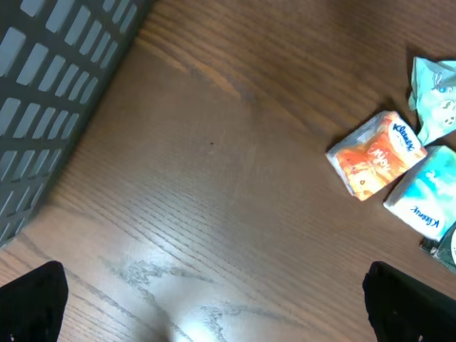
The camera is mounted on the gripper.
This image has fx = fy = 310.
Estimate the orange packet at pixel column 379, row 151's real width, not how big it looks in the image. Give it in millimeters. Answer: From the image, the width of the orange packet at pixel column 379, row 151 is estimated at 75 mm.
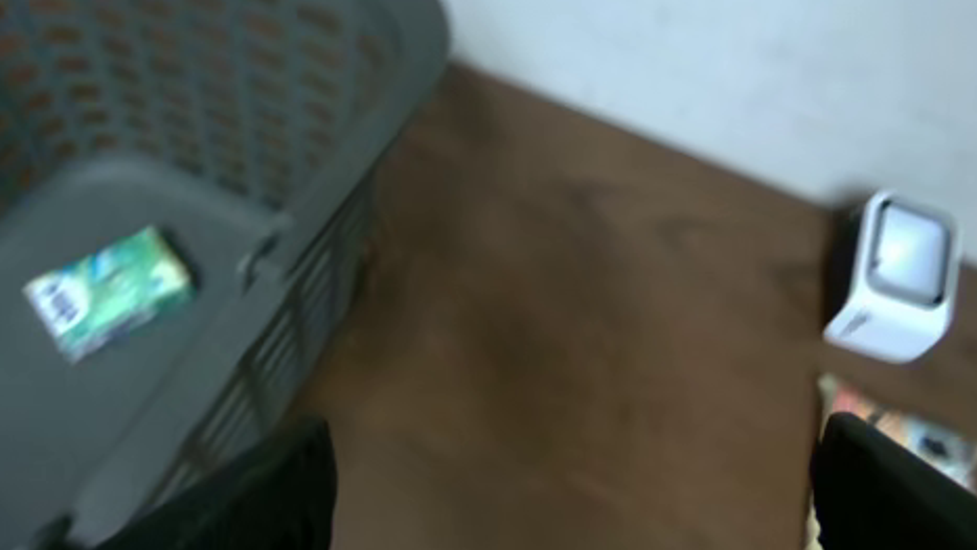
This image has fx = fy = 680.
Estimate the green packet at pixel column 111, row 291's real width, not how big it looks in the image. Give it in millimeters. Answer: From the image, the width of the green packet at pixel column 111, row 291 is estimated at 54 mm.
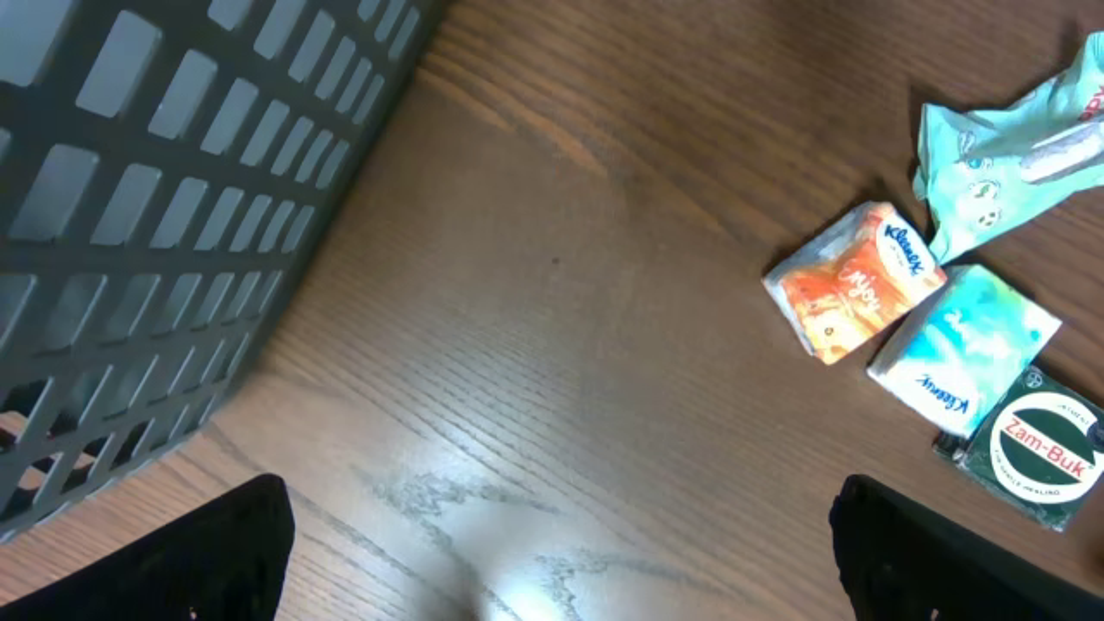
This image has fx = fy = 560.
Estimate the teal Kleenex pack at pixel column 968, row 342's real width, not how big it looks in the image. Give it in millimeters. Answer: From the image, the width of the teal Kleenex pack at pixel column 968, row 342 is estimated at 75 mm.
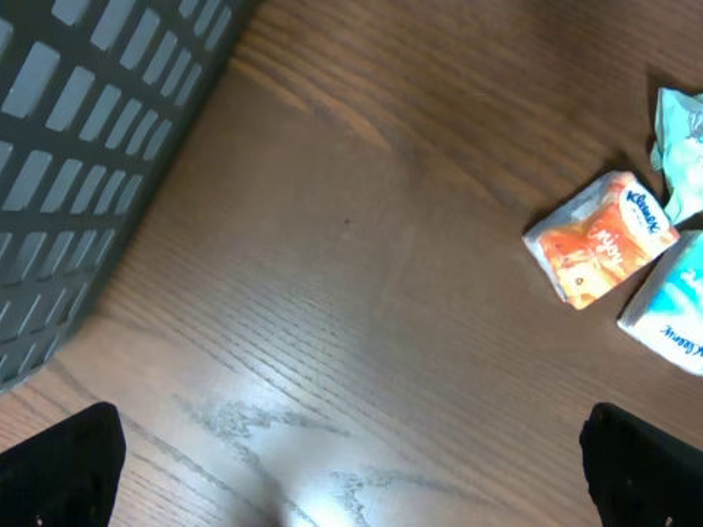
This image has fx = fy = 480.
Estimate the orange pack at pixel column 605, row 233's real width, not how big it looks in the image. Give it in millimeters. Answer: From the image, the width of the orange pack at pixel column 605, row 233 is estimated at 75 mm.
